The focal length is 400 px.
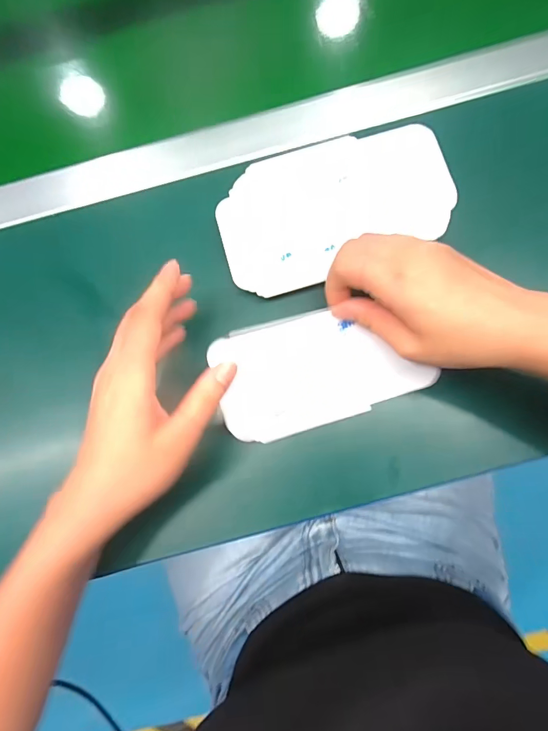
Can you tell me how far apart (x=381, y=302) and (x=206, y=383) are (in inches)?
4.40

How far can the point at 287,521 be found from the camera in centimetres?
30.7

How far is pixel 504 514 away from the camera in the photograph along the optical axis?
99.1 centimetres

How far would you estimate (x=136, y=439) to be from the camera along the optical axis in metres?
0.214

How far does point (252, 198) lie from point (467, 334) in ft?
0.641

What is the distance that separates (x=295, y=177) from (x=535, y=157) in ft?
0.910

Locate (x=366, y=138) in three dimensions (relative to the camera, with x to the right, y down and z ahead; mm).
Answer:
(76, -186, 326)

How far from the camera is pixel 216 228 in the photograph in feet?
1.034

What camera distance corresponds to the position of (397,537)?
16.87 inches

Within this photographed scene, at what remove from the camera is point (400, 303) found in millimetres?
224

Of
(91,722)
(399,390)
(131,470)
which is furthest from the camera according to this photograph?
(91,722)

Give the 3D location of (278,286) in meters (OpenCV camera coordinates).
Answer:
(0.003, -0.061, 0.307)

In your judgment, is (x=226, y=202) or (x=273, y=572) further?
(x=273, y=572)

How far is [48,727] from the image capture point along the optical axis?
0.386 metres

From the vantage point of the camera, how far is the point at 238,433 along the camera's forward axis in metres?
0.288

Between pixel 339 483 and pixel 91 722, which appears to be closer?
pixel 339 483

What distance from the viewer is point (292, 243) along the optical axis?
30.9 centimetres

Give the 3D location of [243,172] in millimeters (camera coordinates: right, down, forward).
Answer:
(-25, -157, 326)

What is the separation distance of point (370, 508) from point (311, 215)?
0.326 meters

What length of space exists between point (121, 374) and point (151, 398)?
0.068 ft

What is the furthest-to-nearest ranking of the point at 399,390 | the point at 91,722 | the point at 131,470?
the point at 91,722, the point at 399,390, the point at 131,470

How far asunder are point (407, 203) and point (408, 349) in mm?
136

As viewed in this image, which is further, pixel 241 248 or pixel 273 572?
pixel 273 572
